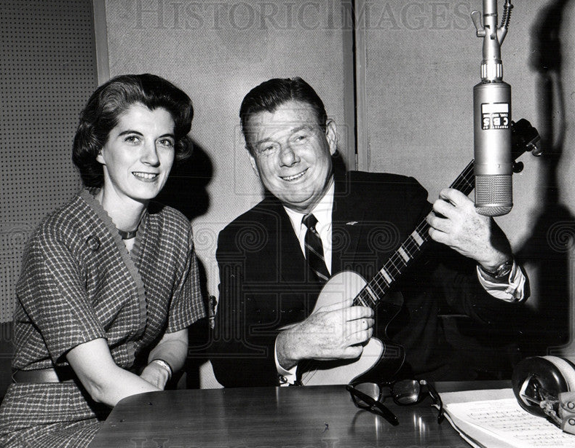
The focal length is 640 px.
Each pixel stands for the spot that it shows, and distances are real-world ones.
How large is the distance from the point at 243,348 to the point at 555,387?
35.5 inches

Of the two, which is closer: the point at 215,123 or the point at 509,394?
the point at 509,394

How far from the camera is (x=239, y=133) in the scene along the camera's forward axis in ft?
5.98

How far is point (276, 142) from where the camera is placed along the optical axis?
1.83 metres

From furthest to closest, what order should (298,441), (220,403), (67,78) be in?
(67,78) → (220,403) → (298,441)

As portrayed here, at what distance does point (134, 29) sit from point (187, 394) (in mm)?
1006

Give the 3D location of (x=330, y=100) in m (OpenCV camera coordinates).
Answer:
(0.12, -0.35, 1.82)

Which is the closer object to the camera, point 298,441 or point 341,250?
point 298,441

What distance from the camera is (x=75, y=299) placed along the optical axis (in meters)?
1.62

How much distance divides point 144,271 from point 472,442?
3.36ft

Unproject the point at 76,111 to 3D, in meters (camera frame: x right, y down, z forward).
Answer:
(-0.58, -0.31, 1.78)

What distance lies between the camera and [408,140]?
1833 millimetres

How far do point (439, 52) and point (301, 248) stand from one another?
0.68m

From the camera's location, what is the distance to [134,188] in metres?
1.79

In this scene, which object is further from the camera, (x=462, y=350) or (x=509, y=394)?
(x=462, y=350)

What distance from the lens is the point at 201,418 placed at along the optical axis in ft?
4.44

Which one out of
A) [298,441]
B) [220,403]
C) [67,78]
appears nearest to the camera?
[298,441]

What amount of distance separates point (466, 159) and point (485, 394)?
68 cm

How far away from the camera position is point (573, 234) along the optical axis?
5.82ft

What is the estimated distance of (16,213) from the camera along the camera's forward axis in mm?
1743

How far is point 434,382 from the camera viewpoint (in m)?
1.58

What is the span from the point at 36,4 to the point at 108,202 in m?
0.57

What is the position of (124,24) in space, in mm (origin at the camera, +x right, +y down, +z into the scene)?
(-456, -557, 1803)
